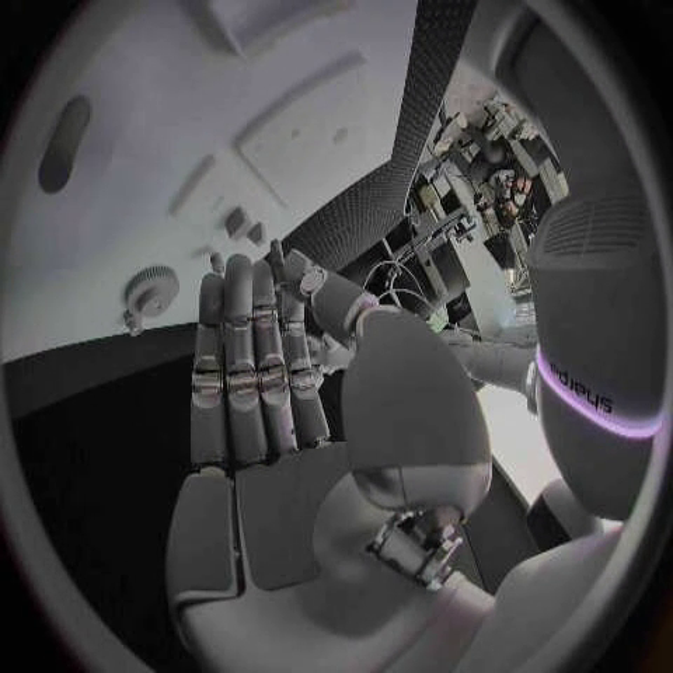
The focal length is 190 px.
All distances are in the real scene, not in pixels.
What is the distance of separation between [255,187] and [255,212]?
32 mm

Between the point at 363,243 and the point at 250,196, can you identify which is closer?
the point at 250,196

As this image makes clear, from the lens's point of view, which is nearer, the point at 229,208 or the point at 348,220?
the point at 229,208

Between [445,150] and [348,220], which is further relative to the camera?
[445,150]

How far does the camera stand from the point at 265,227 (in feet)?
0.694

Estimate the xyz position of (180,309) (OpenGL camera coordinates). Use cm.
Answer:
(-21.6, 3.0, -21.5)

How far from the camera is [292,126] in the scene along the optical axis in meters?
0.110

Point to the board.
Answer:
(168,125)

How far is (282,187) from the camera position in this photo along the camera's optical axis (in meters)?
0.168

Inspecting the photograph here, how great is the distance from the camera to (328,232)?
34.7cm

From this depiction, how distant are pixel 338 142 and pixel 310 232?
0.520ft

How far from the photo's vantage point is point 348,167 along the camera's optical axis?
199 mm

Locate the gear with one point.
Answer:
(145, 295)

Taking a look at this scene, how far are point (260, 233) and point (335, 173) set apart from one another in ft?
0.357

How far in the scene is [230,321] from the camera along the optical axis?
3.51 inches

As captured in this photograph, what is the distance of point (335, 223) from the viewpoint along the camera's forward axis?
1.088 feet

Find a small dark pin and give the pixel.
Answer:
(276, 258)

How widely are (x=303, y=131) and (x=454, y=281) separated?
151.2cm

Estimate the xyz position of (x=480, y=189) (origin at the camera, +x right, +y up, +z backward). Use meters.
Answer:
(1.979, 1.554, -1.745)

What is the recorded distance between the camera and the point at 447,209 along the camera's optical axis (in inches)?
48.49
